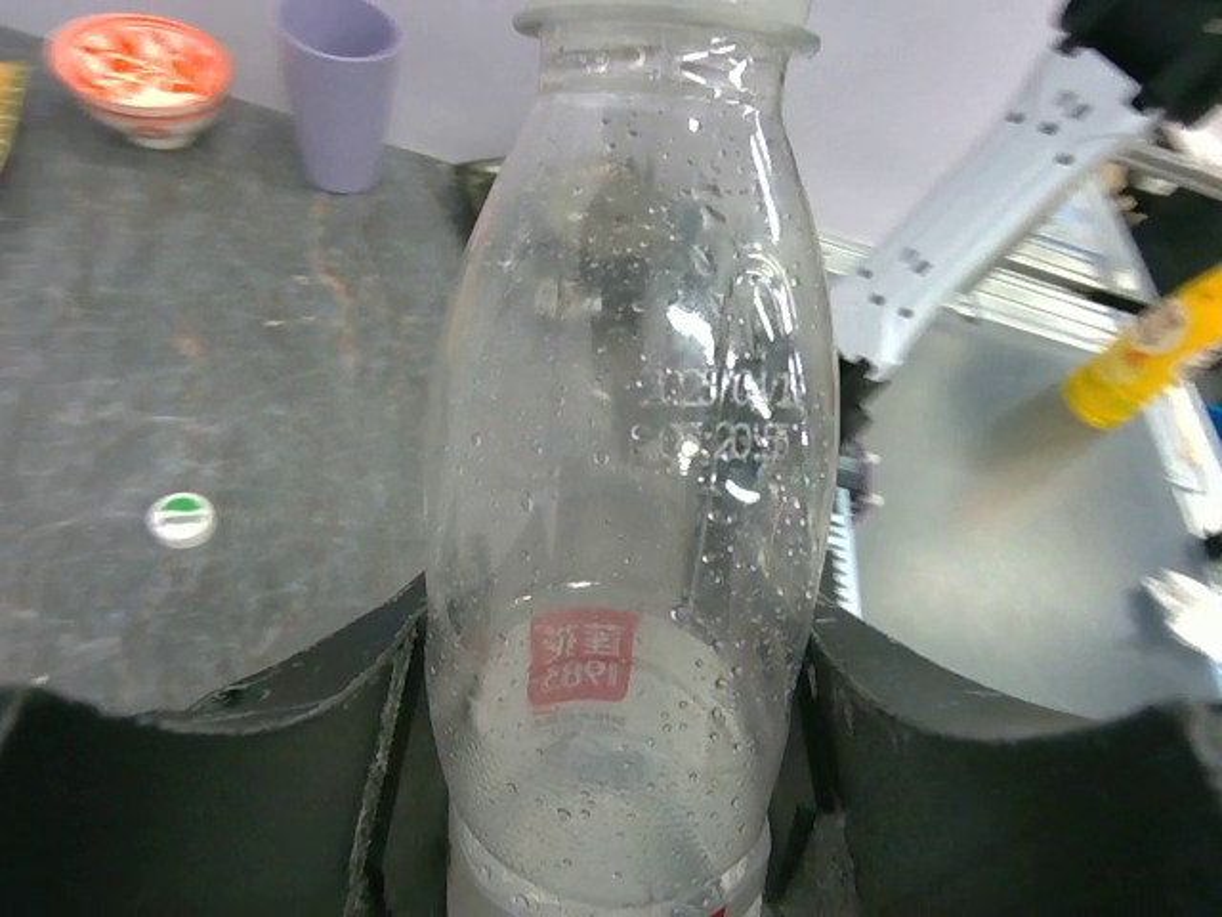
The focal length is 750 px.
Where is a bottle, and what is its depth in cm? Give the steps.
Location: (1173, 339)
Opposite edges: (1134, 320), (1176, 381)
Apparent span = sqrt((1176 - 1134)**2 + (381 - 320)**2) = 74 px
Actual span ~ 6.7 cm
Depth = focal length * actual span / apparent span = 750 * 6.7 / 74 = 67.9 cm
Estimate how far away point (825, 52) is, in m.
0.629
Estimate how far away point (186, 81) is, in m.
0.590
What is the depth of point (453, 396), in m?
0.085
